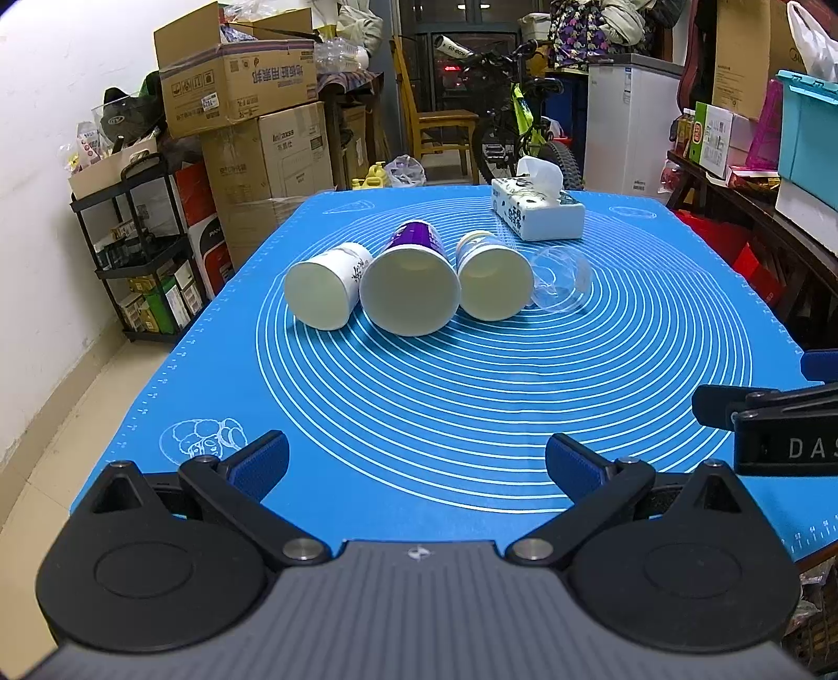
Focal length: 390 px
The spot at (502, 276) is 0.04 m above the table.
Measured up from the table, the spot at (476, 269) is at 0.05 m.
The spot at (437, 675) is 0.15 m above the table.
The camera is 0.21 m above the table.
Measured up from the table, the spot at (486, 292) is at 0.03 m.
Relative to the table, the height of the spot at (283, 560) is 0.14 m.
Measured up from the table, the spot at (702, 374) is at 0.00 m.
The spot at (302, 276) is 0.05 m above the table.
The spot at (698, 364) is 0.00 m above the table.
